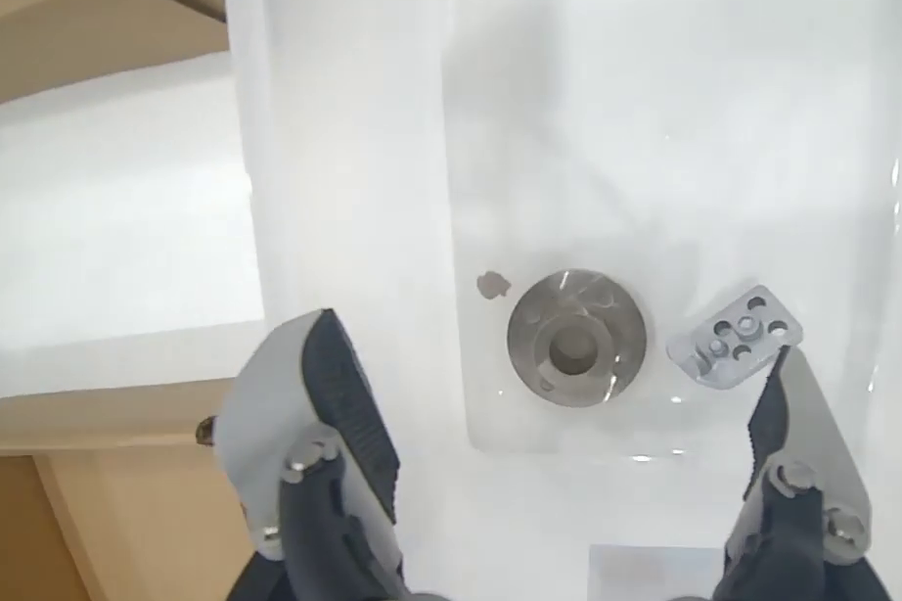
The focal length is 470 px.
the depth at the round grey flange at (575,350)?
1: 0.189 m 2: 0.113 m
1
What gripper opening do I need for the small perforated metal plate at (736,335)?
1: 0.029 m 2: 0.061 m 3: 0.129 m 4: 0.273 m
1
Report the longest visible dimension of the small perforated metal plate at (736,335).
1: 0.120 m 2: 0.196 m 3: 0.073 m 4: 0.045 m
4
